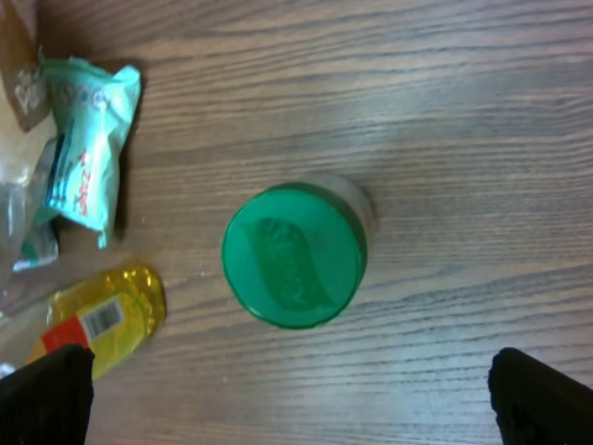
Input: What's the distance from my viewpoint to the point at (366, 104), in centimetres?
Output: Roughly 23.7 centimetres
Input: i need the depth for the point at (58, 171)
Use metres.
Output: Roughly 0.268 metres
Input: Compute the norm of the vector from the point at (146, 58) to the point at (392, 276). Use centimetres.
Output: Roughly 21.7 centimetres
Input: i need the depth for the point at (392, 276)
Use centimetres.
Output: Roughly 25.3 centimetres
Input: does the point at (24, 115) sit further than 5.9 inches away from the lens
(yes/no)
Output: Yes
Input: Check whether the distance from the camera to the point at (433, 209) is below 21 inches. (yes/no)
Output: Yes
